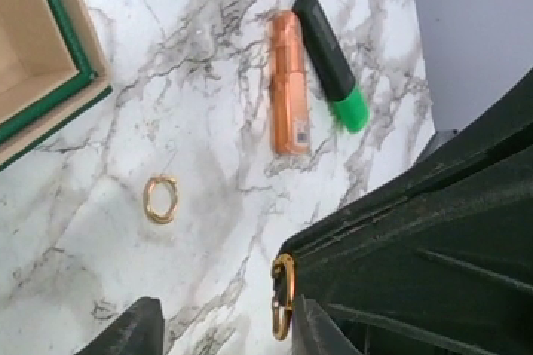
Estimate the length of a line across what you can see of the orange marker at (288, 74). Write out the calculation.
Real size ≈ 8.5 cm
Edge pixels: (286, 11), (292, 153)
Apparent size = √((292 − 286)² + (153 − 11)²) = 142 px
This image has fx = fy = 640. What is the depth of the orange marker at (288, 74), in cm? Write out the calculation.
Depth = focal length × real size / apparent size = 640 × 8.5 / 142 = 38.3 cm
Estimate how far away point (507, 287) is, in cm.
16.8
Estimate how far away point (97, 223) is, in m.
0.265
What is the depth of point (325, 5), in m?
0.446
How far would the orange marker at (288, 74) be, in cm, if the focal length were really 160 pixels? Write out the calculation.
Depth = focal length × real size / apparent size = 160 × 8.5 / 142 = 9.6 cm
